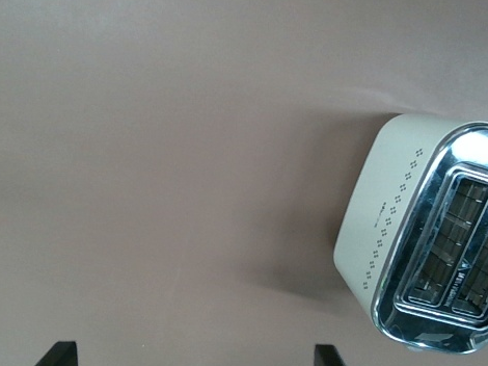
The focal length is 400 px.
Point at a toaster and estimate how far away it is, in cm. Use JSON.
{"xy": [445, 231], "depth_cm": 42.6}
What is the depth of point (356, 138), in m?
0.554
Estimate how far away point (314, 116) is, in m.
0.545
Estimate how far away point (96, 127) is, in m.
0.544
